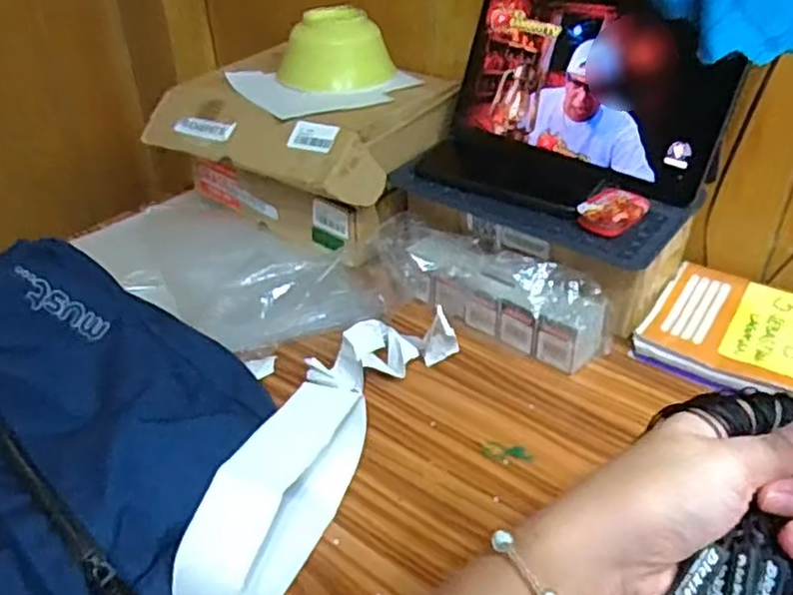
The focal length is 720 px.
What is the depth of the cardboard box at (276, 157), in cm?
81.9
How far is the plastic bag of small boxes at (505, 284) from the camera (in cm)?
68.2
